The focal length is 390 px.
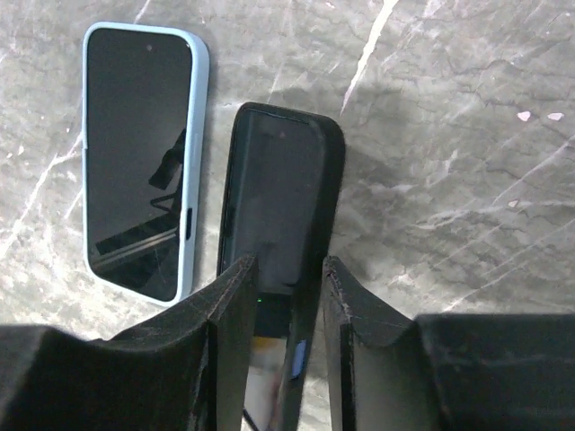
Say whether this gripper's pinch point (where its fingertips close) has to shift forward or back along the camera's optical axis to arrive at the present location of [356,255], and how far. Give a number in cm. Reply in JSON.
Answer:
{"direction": "forward", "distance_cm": 4.0}

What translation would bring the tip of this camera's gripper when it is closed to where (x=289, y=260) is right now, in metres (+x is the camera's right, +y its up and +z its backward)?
(0.000, -0.003, -0.034)

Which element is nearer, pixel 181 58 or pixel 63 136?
pixel 181 58

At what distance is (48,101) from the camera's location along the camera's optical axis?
9.91 inches

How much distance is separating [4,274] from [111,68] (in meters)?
0.203

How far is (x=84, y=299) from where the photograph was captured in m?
0.279

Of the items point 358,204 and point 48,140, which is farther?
point 48,140

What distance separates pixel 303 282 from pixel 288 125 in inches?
2.84

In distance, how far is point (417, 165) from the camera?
0.169 m

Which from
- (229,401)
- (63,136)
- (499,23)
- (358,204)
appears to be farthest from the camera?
(63,136)

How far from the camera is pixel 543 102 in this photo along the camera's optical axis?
0.145m

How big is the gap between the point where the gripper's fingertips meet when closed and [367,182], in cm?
5.7

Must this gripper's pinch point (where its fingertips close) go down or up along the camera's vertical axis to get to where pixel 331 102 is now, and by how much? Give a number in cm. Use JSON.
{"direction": "up", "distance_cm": 7.0}

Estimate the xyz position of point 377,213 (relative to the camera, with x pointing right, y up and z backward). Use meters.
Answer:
(0.042, 0.001, -0.181)

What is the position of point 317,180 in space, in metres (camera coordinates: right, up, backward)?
(0.013, 0.015, -0.169)

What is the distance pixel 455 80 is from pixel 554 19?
3.9 cm

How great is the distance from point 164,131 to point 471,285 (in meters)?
0.168

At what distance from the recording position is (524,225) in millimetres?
157

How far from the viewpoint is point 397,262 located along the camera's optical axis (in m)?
0.182

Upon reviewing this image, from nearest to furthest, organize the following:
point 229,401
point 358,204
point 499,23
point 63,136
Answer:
point 229,401
point 499,23
point 358,204
point 63,136

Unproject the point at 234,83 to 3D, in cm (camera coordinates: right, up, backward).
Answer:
(-2.7, 6.6, -19.7)

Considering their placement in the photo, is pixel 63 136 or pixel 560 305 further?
pixel 63 136

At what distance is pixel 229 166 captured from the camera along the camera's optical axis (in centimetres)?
19.4

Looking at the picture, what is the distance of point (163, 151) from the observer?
0.208 metres

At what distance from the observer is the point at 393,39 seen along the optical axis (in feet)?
0.533

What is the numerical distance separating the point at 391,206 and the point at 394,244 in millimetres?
18

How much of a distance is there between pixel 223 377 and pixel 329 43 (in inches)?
5.72
